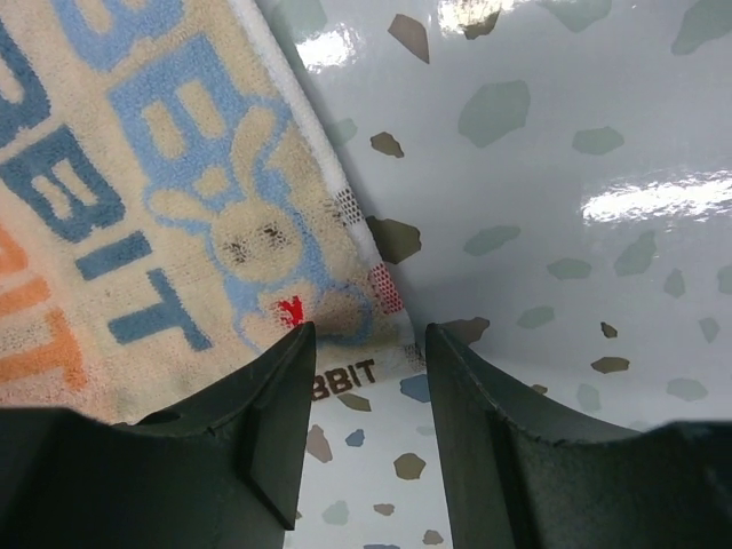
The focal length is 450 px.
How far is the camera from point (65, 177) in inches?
6.22

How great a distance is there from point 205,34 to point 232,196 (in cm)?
4.7

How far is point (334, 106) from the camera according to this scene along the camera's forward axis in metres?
0.128

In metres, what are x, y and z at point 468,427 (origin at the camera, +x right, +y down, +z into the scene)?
(0.018, 0.028, 0.087)

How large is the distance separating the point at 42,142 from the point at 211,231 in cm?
6.6

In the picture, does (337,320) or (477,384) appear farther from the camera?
(337,320)

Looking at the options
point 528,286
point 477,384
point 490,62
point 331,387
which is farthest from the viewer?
point 331,387

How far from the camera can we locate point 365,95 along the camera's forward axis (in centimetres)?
12.5

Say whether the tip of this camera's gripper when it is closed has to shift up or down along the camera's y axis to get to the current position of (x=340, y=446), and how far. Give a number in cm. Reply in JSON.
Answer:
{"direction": "down", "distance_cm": 5.1}

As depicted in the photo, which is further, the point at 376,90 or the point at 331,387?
the point at 331,387

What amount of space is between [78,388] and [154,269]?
0.086m

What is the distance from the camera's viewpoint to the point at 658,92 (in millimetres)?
105

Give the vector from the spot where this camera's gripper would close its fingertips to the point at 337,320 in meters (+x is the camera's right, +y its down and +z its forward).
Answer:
(-0.011, -0.005, 0.004)

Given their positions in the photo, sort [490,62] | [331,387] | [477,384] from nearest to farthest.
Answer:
1. [477,384]
2. [490,62]
3. [331,387]

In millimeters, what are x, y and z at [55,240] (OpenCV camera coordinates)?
(-124, -16, 172)

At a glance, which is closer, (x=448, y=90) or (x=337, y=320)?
(x=448, y=90)

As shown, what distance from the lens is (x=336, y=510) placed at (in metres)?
0.207

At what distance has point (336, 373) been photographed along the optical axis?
0.539ft

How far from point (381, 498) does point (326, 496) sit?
2.7 centimetres

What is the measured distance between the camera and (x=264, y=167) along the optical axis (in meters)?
0.141

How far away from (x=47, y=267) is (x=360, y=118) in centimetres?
14.4

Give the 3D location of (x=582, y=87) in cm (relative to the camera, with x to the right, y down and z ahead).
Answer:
(5.1, -4.8, 10.9)

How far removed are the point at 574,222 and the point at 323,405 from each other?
0.115 m

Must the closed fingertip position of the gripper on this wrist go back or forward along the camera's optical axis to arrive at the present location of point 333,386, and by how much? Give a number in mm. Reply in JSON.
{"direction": "forward", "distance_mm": 19}

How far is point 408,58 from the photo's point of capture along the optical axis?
11.7 centimetres

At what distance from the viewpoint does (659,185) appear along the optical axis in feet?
0.373

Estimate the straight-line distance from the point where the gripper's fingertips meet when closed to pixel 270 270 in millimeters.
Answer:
42
